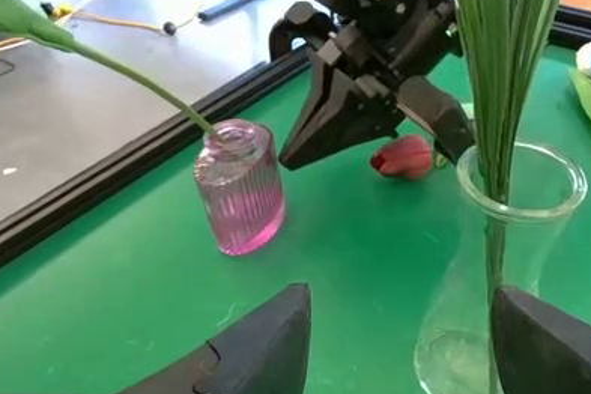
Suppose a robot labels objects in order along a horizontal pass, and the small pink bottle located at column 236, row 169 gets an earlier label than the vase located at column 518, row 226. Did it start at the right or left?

left

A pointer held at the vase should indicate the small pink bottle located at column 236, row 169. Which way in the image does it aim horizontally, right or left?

left

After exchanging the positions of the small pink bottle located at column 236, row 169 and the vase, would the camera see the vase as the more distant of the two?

yes

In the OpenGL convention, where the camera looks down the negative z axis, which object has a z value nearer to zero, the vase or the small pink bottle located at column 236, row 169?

the vase

